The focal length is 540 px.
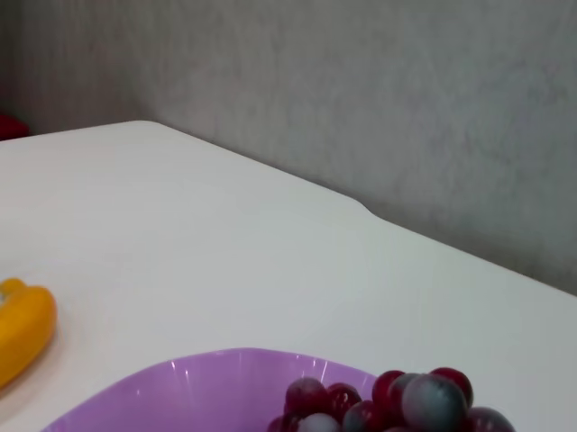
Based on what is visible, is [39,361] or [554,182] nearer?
[39,361]

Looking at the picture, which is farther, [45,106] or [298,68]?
[45,106]

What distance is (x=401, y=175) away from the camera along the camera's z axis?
0.621 meters

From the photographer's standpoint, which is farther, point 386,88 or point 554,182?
point 386,88

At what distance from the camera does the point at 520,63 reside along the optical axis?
50.3cm

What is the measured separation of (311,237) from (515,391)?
0.794 feet

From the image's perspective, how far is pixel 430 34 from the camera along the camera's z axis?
55.0 centimetres

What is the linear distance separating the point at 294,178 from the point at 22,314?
1.410 feet

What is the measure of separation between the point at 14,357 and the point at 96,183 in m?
0.331

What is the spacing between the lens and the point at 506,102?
522mm

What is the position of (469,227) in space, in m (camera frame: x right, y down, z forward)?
(0.187, 0.011, 0.586)

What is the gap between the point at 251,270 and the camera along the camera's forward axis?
0.477m

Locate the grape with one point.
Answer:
(397,406)

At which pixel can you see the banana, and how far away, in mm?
[18,328], 316 mm

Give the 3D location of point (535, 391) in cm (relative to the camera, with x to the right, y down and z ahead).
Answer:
(16.7, 12.1, 38.2)

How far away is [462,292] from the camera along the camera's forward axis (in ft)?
1.605

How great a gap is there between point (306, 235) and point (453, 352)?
0.657 feet

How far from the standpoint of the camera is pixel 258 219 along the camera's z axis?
58.0cm

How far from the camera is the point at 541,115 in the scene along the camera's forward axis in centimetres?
50.5
